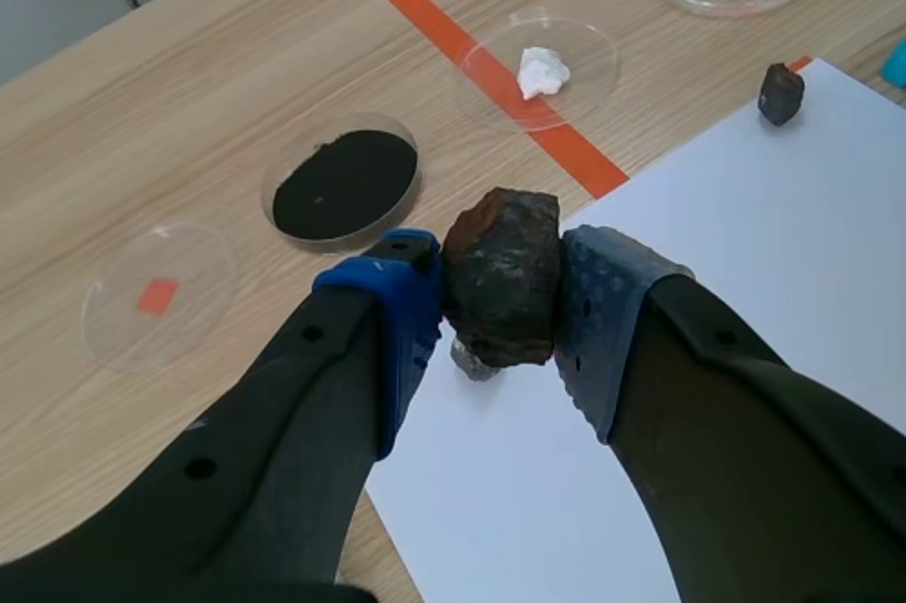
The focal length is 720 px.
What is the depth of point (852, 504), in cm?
7.1
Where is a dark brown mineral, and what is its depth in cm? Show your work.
Position in the image: (502, 283)
Opposite edges: (501, 187), (501, 368)
Size in pixels = 368 - 187 = 181 px
True size ≈ 3.7 cm
Depth = focal length · true size / size in pixels = 720 · 3.7 / 181 = 14.7 cm
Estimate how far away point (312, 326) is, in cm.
10.6
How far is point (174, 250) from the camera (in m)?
0.39
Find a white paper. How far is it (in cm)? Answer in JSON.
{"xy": [792, 287], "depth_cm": 29.0}
